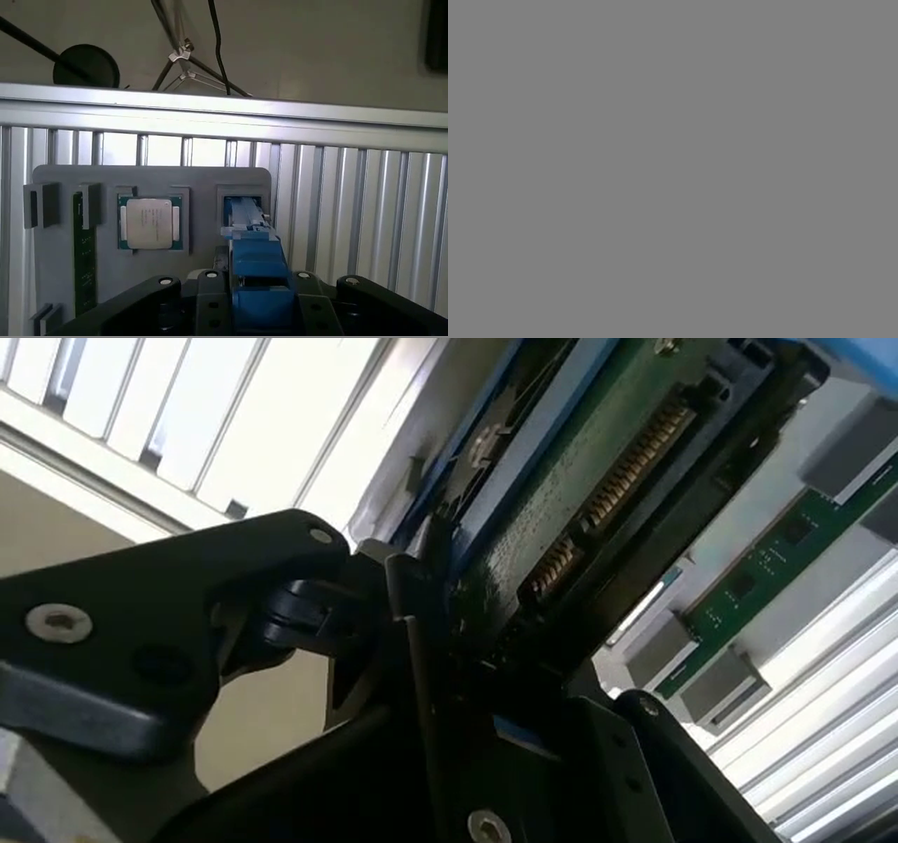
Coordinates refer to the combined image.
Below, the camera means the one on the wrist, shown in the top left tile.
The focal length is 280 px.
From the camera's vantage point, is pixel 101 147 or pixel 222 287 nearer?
pixel 222 287

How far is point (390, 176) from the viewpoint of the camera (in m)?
0.258

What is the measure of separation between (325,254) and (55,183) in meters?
0.245

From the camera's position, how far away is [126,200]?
0.752ft

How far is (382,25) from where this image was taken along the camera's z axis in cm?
109.6

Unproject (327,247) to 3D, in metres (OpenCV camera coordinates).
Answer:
(0.096, 0.071, 0.255)

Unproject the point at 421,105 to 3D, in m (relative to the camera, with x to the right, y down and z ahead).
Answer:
(0.793, -0.268, 1.101)

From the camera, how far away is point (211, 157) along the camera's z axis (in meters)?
0.249

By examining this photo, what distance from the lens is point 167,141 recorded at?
0.247 metres

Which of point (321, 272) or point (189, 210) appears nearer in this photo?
point (189, 210)

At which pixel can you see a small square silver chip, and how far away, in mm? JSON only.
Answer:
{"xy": [148, 222], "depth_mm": 228}

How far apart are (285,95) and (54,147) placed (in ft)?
3.148

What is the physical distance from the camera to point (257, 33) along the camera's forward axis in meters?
1.066

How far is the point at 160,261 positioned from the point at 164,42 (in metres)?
0.997

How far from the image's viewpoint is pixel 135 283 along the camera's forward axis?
239mm

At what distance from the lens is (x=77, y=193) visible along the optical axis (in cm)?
21.7

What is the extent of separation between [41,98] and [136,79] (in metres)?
0.864

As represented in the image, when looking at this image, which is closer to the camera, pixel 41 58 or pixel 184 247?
pixel 184 247

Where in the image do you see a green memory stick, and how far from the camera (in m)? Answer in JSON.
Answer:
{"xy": [86, 261], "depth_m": 0.227}
